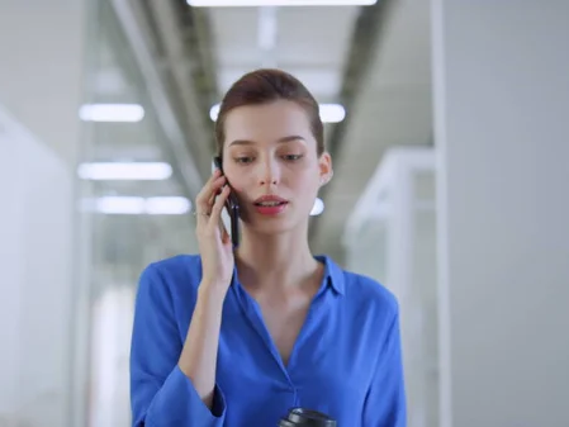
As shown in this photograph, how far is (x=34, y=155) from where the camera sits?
3363mm

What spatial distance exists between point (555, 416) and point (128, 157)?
362 cm

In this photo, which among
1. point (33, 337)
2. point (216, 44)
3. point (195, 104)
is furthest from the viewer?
point (195, 104)

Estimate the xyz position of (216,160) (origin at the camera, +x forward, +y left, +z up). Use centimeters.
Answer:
(128, 11, 8)

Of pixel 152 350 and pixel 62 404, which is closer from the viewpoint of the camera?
pixel 152 350

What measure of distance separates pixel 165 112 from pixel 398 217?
8.60 feet

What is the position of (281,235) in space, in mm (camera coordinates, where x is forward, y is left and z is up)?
(1257, 4, -34)

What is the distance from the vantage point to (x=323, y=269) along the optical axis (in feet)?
4.29

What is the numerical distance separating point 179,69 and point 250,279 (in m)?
4.90

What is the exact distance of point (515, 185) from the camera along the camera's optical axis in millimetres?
2714

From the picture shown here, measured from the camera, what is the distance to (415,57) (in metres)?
5.99

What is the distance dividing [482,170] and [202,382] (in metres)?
1.82

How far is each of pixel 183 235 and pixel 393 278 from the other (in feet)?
8.95

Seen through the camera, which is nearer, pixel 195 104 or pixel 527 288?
pixel 527 288

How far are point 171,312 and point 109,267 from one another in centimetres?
359

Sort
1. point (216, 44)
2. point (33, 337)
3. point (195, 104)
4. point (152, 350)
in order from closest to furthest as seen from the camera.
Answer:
point (152, 350) → point (33, 337) → point (216, 44) → point (195, 104)

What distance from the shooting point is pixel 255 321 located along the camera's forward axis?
3.96 feet

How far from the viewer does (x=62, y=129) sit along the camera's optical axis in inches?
140

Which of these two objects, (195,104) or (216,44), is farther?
(195,104)

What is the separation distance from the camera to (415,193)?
5093 millimetres

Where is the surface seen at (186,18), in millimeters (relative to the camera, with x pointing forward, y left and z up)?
(5090, 617, 1234)

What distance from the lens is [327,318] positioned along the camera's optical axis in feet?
4.07

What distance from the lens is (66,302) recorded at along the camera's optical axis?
11.9ft
